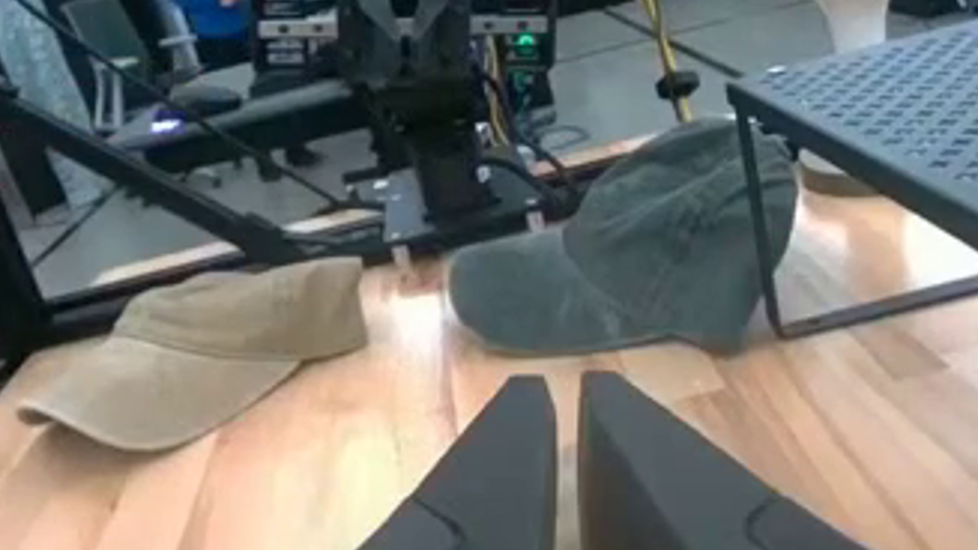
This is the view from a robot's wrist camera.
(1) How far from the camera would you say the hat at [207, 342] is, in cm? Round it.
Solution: 59cm.
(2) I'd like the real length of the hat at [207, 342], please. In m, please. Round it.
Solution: 0.19m.
